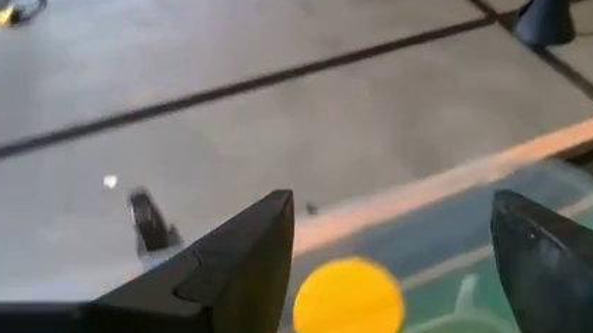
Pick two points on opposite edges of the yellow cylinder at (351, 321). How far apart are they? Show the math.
Real size ≈ 3.0 cm
Edges: (293, 321), (403, 321)
Size in pixels = 403 − 293 = 110 px
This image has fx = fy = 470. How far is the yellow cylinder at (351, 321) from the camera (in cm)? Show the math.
Distance = focal length × real size ÷ size in pixels = 470 × 3.0 ÷ 110 = 12.8 cm
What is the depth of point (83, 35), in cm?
208.8
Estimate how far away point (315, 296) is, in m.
0.13
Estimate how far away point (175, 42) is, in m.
2.00
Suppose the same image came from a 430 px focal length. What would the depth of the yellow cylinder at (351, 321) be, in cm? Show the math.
Distance = focal length × real size ÷ size in pixels = 430 × 3.0 ÷ 110 = 11.7 cm
